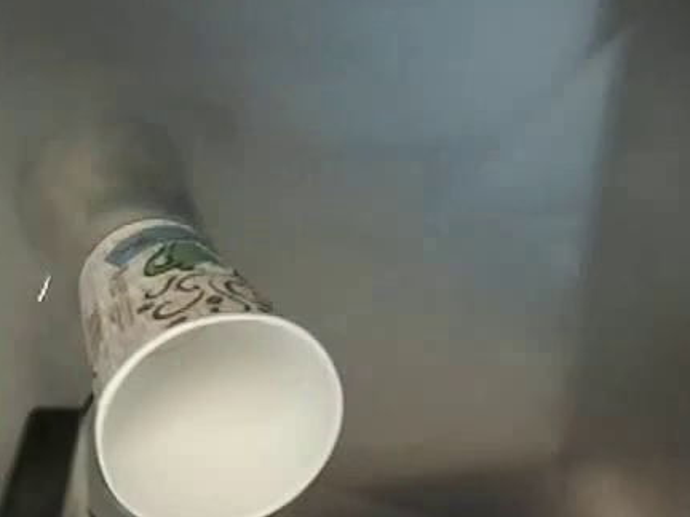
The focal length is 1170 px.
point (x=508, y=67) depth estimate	51 centimetres
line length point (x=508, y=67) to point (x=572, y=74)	3 centimetres
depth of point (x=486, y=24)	50 centimetres
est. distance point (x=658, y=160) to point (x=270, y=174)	18 centimetres
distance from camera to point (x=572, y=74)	53 centimetres
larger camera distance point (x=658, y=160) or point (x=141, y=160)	point (x=658, y=160)
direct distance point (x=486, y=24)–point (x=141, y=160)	15 centimetres
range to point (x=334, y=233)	51 centimetres
